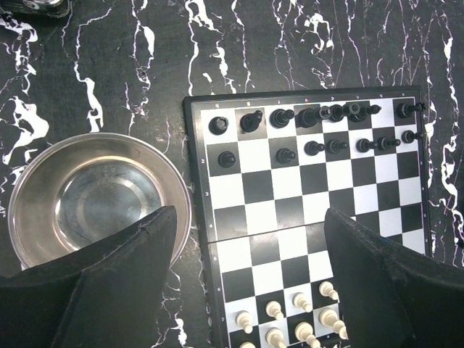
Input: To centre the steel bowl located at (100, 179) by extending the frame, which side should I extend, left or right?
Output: left
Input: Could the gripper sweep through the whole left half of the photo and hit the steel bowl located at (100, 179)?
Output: yes
